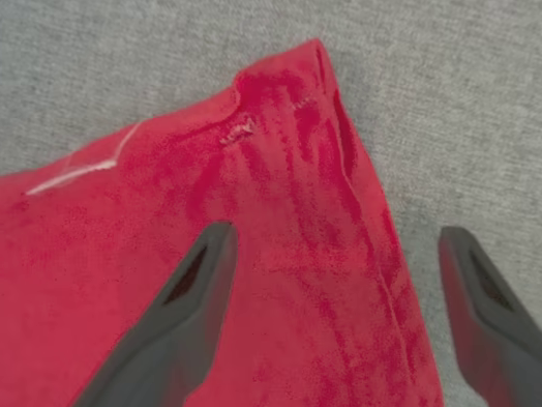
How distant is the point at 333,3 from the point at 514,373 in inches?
4.07

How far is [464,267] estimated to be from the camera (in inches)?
3.55

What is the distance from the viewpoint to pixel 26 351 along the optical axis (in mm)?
158

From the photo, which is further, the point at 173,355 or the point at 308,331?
the point at 308,331

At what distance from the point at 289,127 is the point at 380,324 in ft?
0.201

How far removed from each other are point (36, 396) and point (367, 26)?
144mm

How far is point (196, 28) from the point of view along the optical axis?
0.140 m

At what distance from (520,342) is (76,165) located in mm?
124

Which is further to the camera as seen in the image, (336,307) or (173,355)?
(336,307)

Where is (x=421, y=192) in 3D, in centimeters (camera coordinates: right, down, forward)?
(4.2, -0.3, 13.8)

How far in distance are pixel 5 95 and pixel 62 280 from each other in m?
0.055

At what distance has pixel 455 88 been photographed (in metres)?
0.133

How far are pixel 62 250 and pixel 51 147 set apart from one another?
0.030 metres

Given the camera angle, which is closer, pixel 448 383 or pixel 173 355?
pixel 173 355

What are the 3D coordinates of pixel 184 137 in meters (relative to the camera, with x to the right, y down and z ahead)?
(-0.023, -0.018, 0.139)

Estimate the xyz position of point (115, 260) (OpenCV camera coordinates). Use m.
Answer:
(-0.044, 0.016, 0.150)

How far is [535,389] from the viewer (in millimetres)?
67

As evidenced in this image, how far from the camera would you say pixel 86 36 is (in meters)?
0.145

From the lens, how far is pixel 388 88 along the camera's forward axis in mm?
135

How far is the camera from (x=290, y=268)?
14.2cm

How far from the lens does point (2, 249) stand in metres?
0.155
